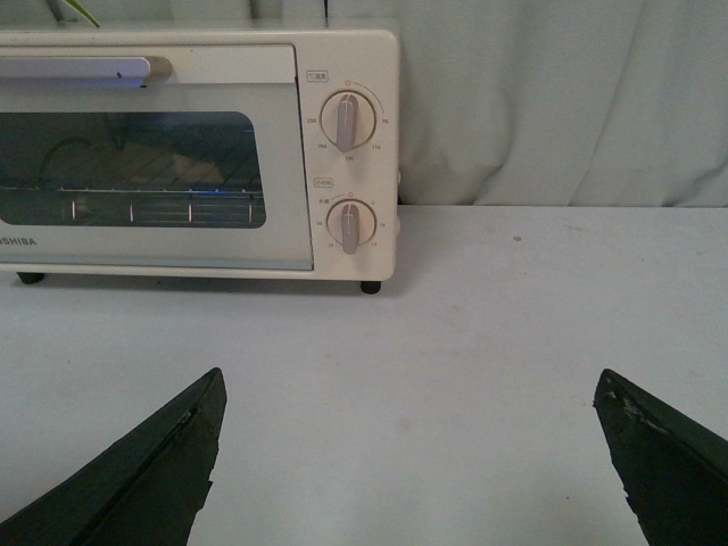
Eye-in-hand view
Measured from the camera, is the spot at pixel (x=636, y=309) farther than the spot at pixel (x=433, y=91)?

Nope

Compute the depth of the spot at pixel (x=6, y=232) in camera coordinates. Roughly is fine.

37 centimetres

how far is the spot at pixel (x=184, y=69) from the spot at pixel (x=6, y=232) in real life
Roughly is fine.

22 centimetres

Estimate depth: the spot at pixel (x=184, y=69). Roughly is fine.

28 centimetres

